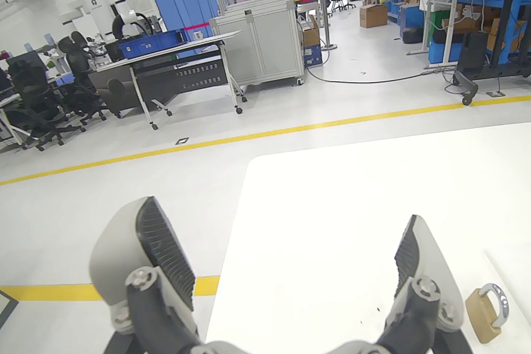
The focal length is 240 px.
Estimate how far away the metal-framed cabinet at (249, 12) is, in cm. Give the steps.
True span ≈ 86.9 cm
Opposite edges: (218, 16), (295, 7)
Span in the image = sqrt((295 - 218)^2 + (16 - 7)^2) = 78 px
Depth = focal length * true span / span in the image = 240 * 86.9 / 78 = 267.4 cm
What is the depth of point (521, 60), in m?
2.09
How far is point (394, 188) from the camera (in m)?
0.41
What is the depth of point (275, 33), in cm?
274.2
